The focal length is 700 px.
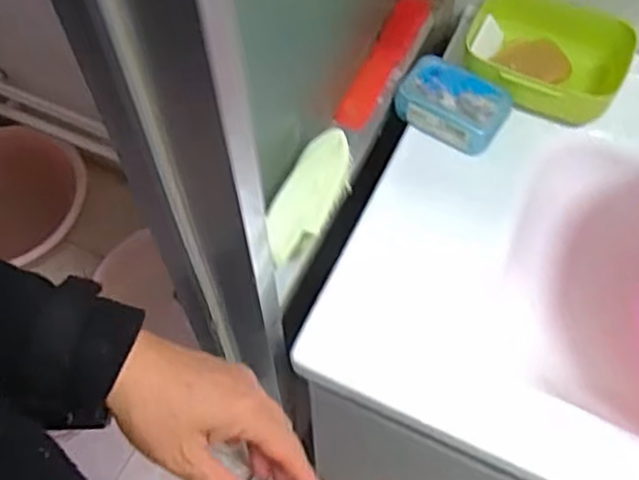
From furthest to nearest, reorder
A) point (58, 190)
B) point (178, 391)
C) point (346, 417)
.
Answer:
1. point (58, 190)
2. point (346, 417)
3. point (178, 391)

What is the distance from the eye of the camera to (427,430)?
1.983 ft

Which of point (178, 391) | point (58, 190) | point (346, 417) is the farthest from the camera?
point (58, 190)

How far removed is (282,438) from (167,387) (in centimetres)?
8.4

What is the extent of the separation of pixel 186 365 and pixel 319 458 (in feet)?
1.775

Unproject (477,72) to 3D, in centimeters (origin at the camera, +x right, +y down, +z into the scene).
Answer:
(16.3, -17.4, 72.0)

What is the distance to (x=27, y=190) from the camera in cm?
158.2

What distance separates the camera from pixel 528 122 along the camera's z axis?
0.737 metres

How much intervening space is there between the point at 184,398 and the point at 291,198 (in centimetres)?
23.2

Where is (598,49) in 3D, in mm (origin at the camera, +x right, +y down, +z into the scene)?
(300, -205, 750)

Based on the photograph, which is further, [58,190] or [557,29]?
[58,190]

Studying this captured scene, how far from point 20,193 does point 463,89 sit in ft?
3.921

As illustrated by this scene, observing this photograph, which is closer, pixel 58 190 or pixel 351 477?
pixel 351 477

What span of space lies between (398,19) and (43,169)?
1.091m

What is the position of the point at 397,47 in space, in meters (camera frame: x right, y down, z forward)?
(0.087, -0.214, 0.767)

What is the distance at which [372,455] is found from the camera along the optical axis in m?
0.881

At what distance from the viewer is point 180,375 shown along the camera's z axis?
409mm

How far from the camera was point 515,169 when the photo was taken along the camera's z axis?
0.733 metres

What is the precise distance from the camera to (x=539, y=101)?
716 millimetres

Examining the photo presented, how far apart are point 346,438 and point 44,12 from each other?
1.121 meters

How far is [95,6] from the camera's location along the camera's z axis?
326 millimetres

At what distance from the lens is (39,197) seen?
1578 millimetres

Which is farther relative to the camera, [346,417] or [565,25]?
[346,417]
